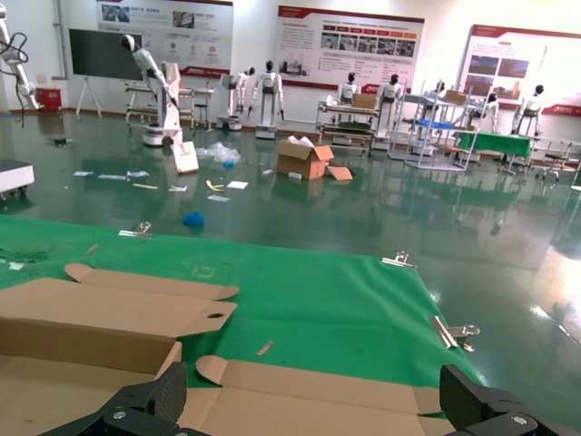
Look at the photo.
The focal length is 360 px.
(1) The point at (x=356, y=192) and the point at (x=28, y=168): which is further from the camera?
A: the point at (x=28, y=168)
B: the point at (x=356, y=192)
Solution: B
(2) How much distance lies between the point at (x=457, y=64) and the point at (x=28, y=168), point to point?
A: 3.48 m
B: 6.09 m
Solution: B
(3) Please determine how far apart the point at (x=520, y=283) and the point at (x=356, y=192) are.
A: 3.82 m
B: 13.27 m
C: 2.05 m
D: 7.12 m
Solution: C
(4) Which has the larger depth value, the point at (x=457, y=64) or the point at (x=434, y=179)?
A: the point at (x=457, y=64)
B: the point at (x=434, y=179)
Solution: A
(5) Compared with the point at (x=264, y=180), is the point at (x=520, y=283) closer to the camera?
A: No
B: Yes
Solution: B
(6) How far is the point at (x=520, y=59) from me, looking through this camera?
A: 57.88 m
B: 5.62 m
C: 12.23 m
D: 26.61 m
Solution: B
